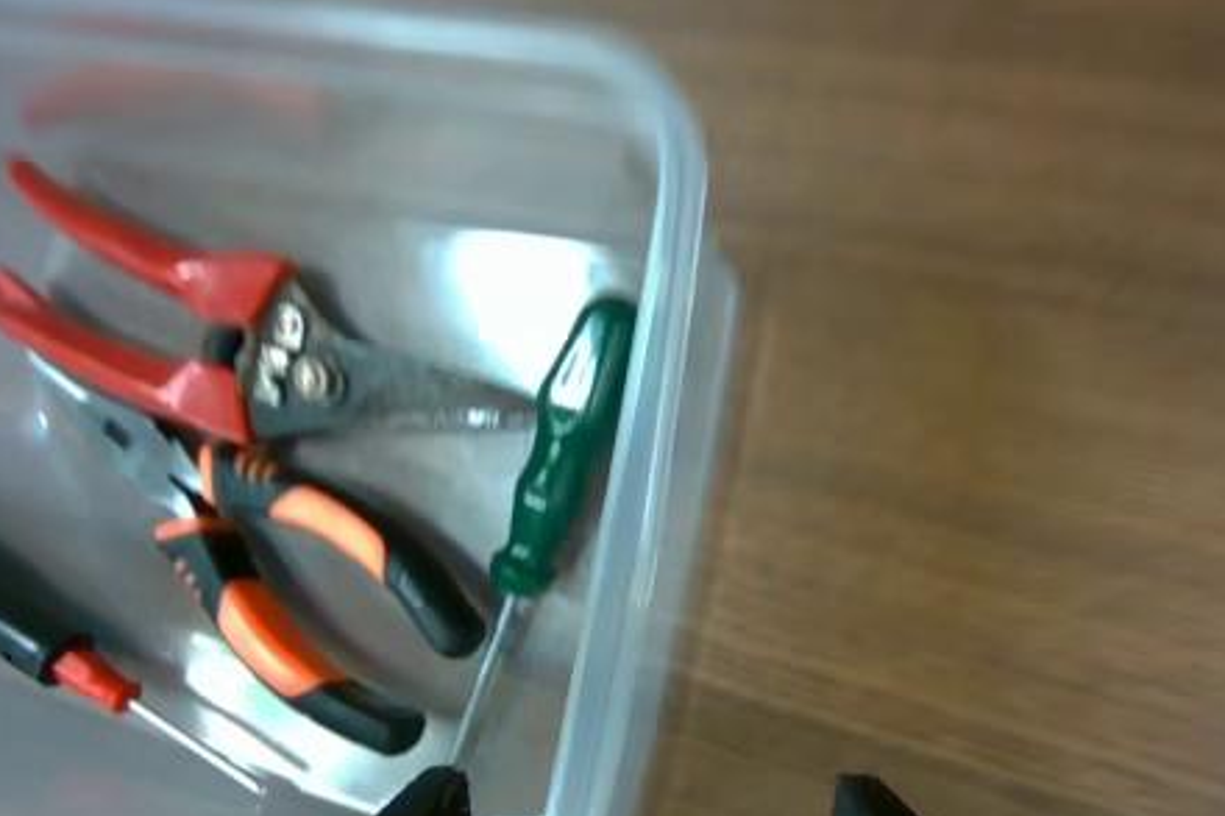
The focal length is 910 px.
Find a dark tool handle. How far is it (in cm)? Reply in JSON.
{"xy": [251, 488], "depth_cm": 23.0}
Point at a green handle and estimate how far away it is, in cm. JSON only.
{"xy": [586, 382], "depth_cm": 20.5}
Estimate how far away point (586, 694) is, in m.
0.225
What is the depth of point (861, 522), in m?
0.207
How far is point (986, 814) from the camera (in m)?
0.202
